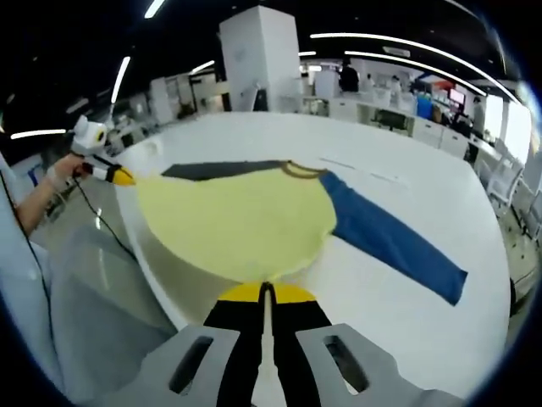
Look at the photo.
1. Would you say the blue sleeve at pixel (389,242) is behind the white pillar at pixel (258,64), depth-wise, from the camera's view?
No
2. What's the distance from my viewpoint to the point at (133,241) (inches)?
13.5 in
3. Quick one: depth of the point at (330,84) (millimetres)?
1940 mm
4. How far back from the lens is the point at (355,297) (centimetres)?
21.0 cm
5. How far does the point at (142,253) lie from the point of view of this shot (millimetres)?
311 mm
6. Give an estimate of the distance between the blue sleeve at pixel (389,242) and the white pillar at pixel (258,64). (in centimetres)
307.5 cm
